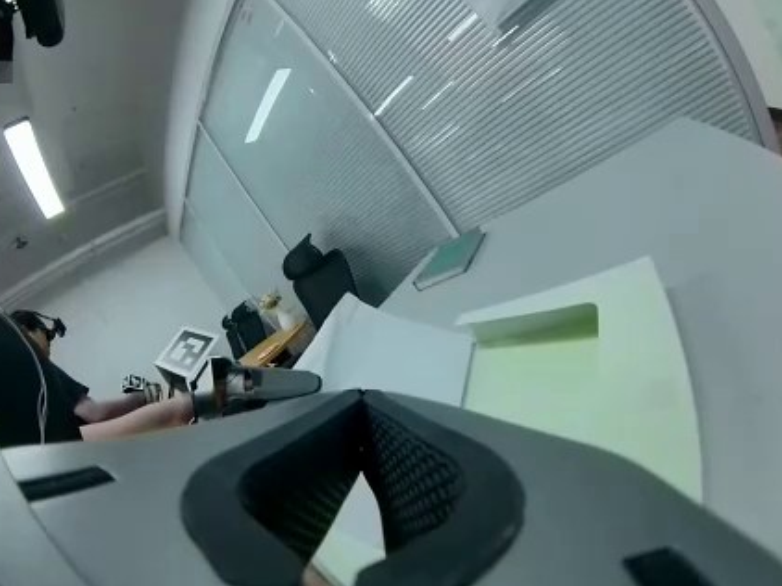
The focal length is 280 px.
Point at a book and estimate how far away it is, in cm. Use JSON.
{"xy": [453, 258], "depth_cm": 80.4}
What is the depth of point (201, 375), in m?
0.279
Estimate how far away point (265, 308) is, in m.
1.920
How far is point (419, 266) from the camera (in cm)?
110.4
